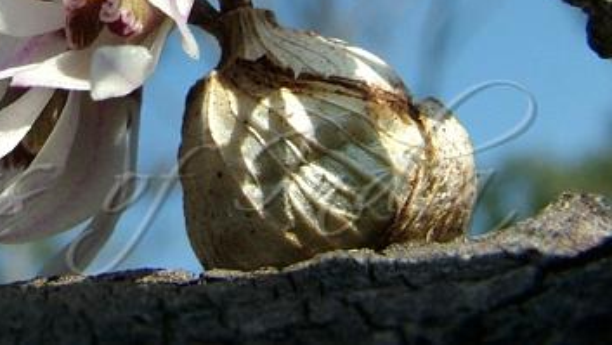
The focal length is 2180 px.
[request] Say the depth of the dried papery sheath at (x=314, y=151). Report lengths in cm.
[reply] 15.8 centimetres
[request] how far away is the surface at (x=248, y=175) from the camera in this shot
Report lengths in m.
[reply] 0.158 metres
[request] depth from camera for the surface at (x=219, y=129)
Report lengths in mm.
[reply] 159 millimetres
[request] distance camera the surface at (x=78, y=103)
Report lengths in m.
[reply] 0.163 metres
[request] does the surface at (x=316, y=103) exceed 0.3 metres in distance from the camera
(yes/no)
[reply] No
